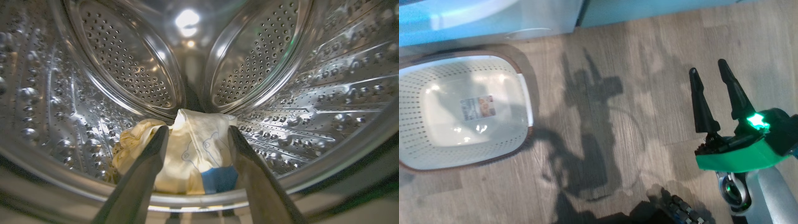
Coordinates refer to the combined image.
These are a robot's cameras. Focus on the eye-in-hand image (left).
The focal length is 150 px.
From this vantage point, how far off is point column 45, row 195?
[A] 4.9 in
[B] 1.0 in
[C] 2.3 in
A
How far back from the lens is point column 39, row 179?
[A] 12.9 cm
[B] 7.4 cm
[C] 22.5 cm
A
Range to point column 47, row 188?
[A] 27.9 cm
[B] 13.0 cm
B
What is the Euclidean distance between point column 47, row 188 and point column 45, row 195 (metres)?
0.006 m
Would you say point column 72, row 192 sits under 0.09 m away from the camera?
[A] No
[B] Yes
A
